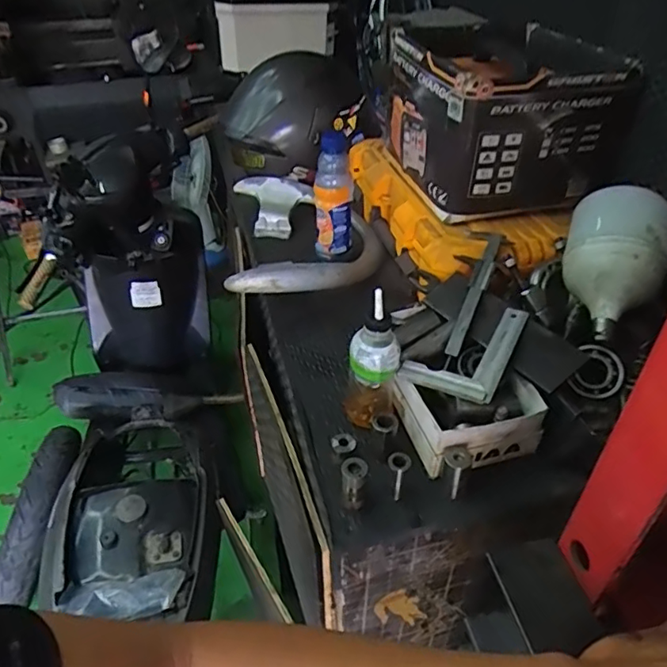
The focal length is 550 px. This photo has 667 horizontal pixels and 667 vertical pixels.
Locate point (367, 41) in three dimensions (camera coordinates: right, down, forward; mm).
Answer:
(93, -807, 1519)

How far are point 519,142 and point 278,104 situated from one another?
0.508 meters

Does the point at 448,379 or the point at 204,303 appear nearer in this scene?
the point at 448,379

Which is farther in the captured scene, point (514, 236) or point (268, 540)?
point (268, 540)

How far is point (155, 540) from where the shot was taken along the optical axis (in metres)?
0.994

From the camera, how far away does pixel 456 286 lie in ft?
2.371

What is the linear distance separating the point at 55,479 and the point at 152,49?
43.16 inches

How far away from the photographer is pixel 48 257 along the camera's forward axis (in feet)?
3.819

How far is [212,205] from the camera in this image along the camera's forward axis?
2422mm

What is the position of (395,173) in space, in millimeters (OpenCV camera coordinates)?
(108, -278, 958)

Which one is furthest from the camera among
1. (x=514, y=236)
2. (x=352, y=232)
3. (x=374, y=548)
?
(x=352, y=232)

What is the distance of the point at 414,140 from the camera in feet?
2.815

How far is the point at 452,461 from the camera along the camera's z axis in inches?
22.96

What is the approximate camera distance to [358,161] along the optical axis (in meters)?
1.054

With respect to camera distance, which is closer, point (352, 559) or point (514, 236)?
point (352, 559)

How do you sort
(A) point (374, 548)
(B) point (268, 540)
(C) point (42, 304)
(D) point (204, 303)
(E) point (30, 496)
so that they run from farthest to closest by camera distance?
1. (C) point (42, 304)
2. (D) point (204, 303)
3. (B) point (268, 540)
4. (E) point (30, 496)
5. (A) point (374, 548)

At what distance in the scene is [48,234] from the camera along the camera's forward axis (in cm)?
120.5

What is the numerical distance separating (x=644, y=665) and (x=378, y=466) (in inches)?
13.83

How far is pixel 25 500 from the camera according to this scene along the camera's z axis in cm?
116.6

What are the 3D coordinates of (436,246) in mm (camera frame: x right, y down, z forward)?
(147, -124, 786)

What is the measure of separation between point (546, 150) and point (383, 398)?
1.394 ft

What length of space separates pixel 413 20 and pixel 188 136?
0.589 m

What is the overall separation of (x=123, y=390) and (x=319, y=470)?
1130 millimetres
